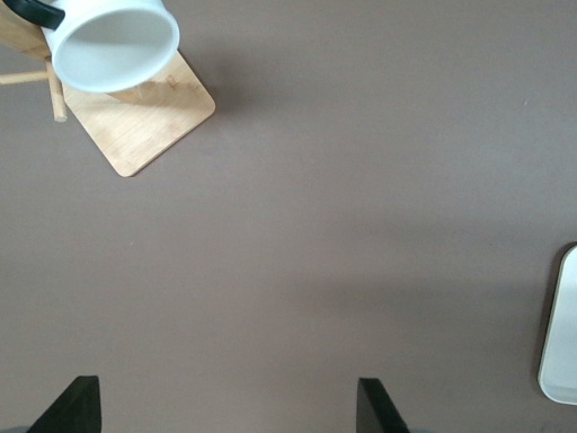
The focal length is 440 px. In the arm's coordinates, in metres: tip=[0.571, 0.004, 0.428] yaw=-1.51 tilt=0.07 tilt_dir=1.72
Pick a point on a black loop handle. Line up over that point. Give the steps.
Black loop handle: at (33, 10)
Going straight down, the gripper lands at: (270, 251)
Gap right in the picture ≈ -0.129 m
Gap up in the picture ≈ 0.191 m
Picture right, in the arm's axes = (cos(yaw), sin(yaw)) = (cos(-1.51), sin(-1.51)) = (0.061, -0.998)
Picture up, in the arm's axes = (-sin(yaw), cos(yaw)) = (0.998, 0.061)
Move = gap right × picture right + gap up × picture up = -0.129 × (0.061, -0.998) + 0.191 × (0.998, 0.061) = (0.183, 0.140) m
New position = tip + move = (0.571, 0.004) + (0.183, 0.140) = (0.754, 0.144) m
Distance to move = √(0.183² + 0.140²) = 0.230 m
Lined up before the move (within 0.02 m)? 0.230 ≥ 0.02, so no
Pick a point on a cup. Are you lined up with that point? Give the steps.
Cup: at (111, 31)
Going straight down, the gripper lands at: (270, 251)
Gap right in the picture ≈ -0.094 m
Gap up in the picture ≈ 0.189 m
Picture right, in the arm's axes = (cos(yaw), sin(yaw)) = (cos(-1.51), sin(-1.51)) = (0.061, -0.998)
Picture up, in the arm's axes = (-sin(yaw), cos(yaw)) = (0.998, 0.061)
Move = gap right × picture right + gap up × picture up = -0.094 × (0.061, -0.998) + 0.189 × (0.998, 0.061) = (0.183, 0.105) m
New position = tip + move = (0.571, 0.004) + (0.183, 0.105) = (0.754, 0.109) m
Distance to move = √(0.183² + 0.105²) = 0.211 m
Lined up (within 0.02 m)? 0.211 ≥ 0.02, so no
